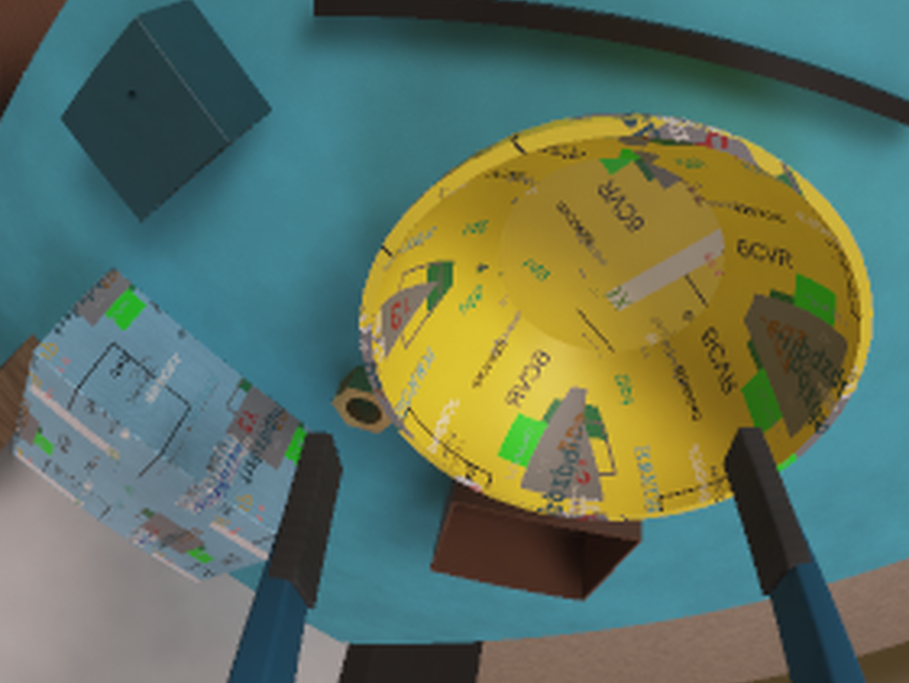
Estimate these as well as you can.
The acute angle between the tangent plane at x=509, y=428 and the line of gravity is 24 deg.
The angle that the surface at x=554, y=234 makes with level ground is 0 deg.
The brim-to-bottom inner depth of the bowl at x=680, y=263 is 70 mm.
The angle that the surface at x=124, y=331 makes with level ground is 90 deg.
